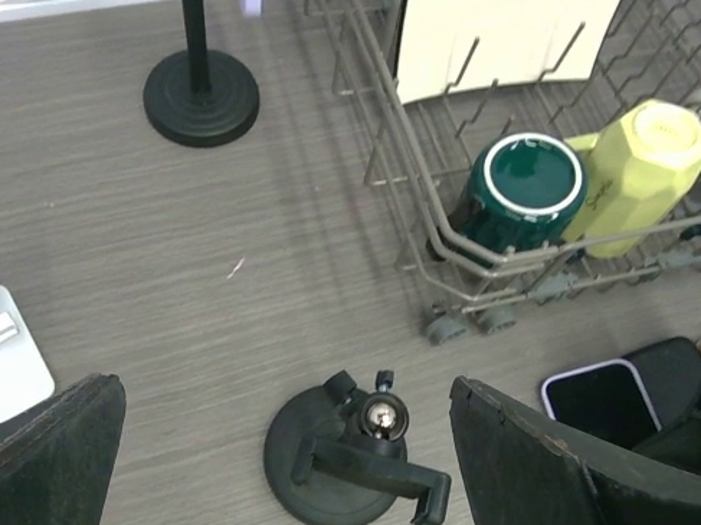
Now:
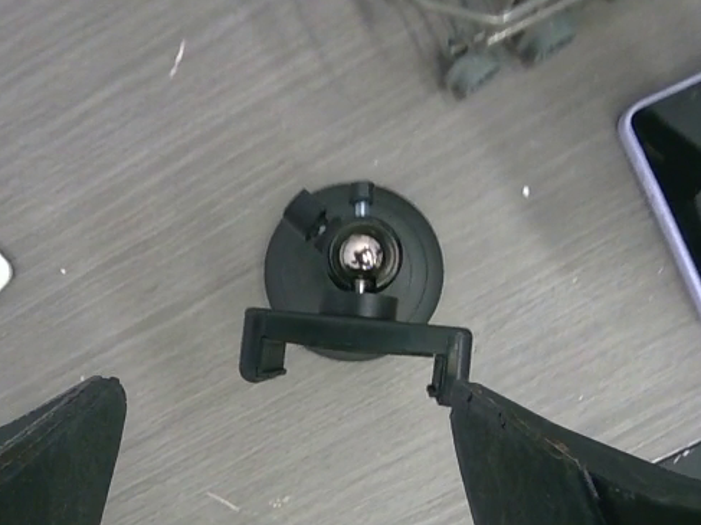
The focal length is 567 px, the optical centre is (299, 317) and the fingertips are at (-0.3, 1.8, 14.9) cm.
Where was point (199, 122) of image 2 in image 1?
[240, 315]
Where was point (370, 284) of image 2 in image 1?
[385, 436]
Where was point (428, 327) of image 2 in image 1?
[423, 469]
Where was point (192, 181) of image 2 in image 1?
[224, 356]
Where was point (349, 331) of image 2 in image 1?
[370, 461]
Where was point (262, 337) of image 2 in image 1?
[310, 454]
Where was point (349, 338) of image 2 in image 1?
[370, 466]
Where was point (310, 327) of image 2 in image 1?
[344, 452]
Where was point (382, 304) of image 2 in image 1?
[393, 449]
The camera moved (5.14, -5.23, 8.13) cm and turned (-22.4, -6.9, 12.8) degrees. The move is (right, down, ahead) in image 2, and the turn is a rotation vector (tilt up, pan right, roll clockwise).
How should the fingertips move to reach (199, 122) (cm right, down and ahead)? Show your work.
In image 1: (240, 315)
Lens distortion: small
With the camera's turn undone = (240, 315) rotated by (22.4, 6.9, -12.8) degrees = (282, 90)
Parallax in x = 282 - 199 = 83 px
Pixels from centre = 282 - 299 = -17 px
Depth = (focal length * move right - pixels from centre * move ahead) / parallax = (567 * 5.14 - (-17) * 8.13) / 83 = (2914.38 - (-138.21)) / 83 = 3052.59 / 83 = 36.8 cm
Right of the camera = (x - centre x) * depth / focal length = (199 - 299) * 36.8 / 567 = -6.5 cm
Down from the camera = (y - centre y) * depth / focal length = (122 - 317) * 36.8 / 567 = -12.7 cm
From the fingertips = (right, down, depth) - fingertips = (-6.5, -12.7, 36.8) - (-0.3, 1.8, 14.9) = (-6.2, -14.5, 21.9) cm
Would closing now pinch that exact spot? no
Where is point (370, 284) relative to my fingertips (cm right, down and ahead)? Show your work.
In image 1: (385, 436)
Lens distortion: small
With the camera's turn undone = (385, 436) rotated by (22.4, 6.9, -12.8) degrees = (457, 182)
Parallax in y = 182 - 284 = -102 px
Pixels from centre = 182 - 317 = -135 px
Depth = (focal length * move down - pixels from centre * move ahead) / parallax = (567 * (-5.23) - (-135) * 8.13) / (-102) = (-2965.41 - (-1097.55)) / (-102) = -1867.86 / (-102) = 18.3 cm
Right of the camera = (x - centre x) * depth / focal length = (370 - 299) * 18.3 / 567 = 2.3 cm
Down from the camera = (y - centre y) * depth / focal length = (284 - 317) * 18.3 / 567 = -1.1 cm
From the fingertips = (right, down, depth) - fingertips = (2.3, -1.1, 18.3) - (-0.3, 1.8, 14.9) = (2.6, -2.9, 3.4) cm
Would closing now pinch that exact spot? no
